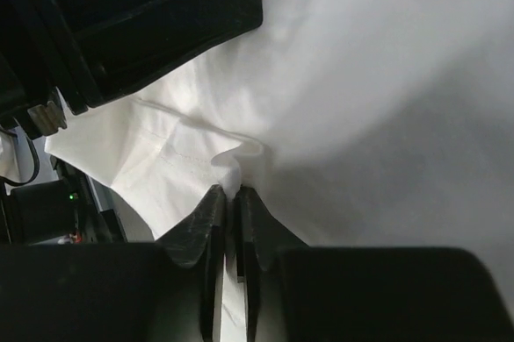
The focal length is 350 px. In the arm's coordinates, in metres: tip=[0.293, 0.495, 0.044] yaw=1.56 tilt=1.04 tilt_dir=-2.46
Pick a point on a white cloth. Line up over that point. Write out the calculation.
White cloth: pixel (371, 98)
Where the gripper would land: (265, 185)
Error right in the image ≈ 0.052 m
Error up in the image ≈ 0.040 m
Image right, in the arm's axes = (cos(yaw), sin(yaw)) = (cos(1.56), sin(1.56)) = (0.011, 1.000)
Image up, in the arm's axes = (-sin(yaw), cos(yaw)) = (-1.000, 0.011)
Move = error right * image right + error up * image up = 0.052 * (0.011, 1.000) + 0.040 * (-1.000, 0.011) = (-0.039, 0.052) m
Target = tip + move = (0.293, 0.495) + (-0.039, 0.052) = (0.254, 0.547) m
Length of the move = sqrt((-0.039)^2 + 0.052^2) = 0.065 m
Lined up already (within 0.02 m)? 0.065 >= 0.02, so no
